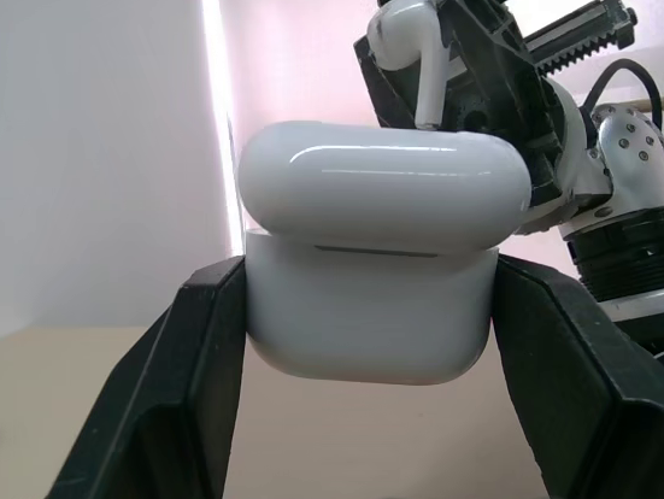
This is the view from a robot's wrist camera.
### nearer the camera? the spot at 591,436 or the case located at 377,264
The spot at 591,436.

